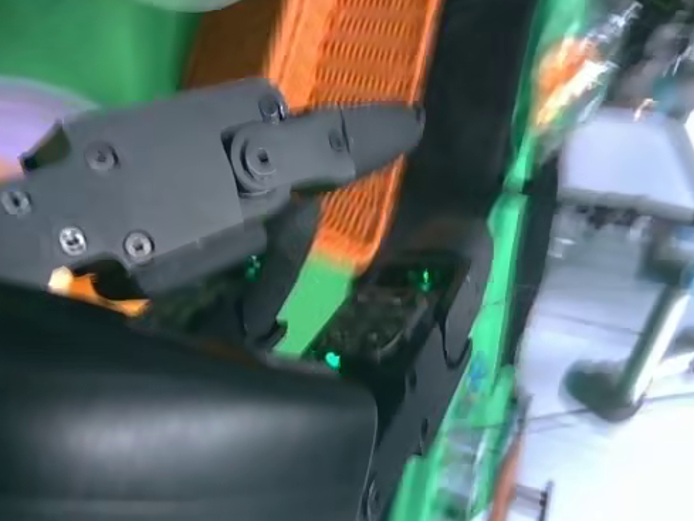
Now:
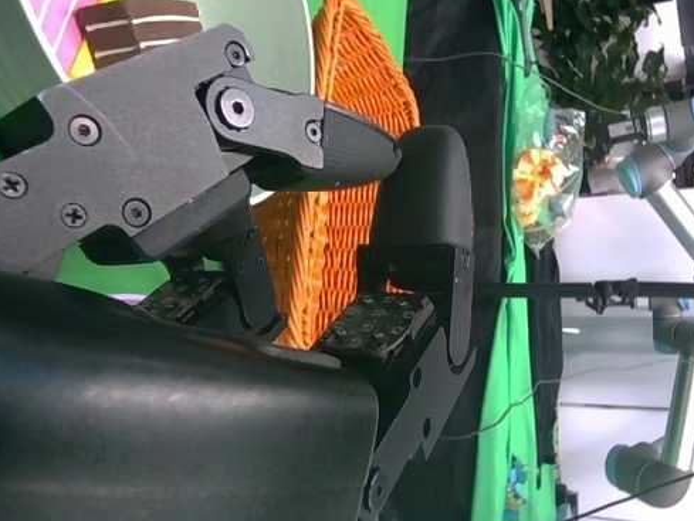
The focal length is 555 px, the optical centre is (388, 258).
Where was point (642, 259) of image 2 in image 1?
[650, 181]
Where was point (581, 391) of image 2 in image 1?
[557, 302]
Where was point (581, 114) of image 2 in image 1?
[632, 5]
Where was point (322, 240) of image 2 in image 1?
[308, 86]
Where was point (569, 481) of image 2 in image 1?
[527, 385]
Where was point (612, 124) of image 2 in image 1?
[660, 25]
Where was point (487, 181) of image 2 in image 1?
[509, 64]
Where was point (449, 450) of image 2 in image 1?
hidden
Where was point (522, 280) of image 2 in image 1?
[524, 180]
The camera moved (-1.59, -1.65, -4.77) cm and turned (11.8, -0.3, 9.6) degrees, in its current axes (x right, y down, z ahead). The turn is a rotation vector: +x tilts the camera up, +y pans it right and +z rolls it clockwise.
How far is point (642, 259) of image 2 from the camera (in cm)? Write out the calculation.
In image 1: (650, 181)
Lens distortion: small
Without the rotation = (650, 181) rotated by (-11.8, 0.3, -9.6) degrees = (643, 253)
Disparity in y = 253 - 259 = -6 px, too small to triangulate
Depth ≈ 188.0 cm
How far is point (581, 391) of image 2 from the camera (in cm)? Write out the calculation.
In image 1: (557, 302)
Lens distortion: small
Without the rotation = (557, 302) rotated by (-11.8, 0.3, -9.6) degrees = (581, 390)
Disparity in y = 390 - 391 = -1 px, too small to triangulate
Depth ≈ 186.7 cm
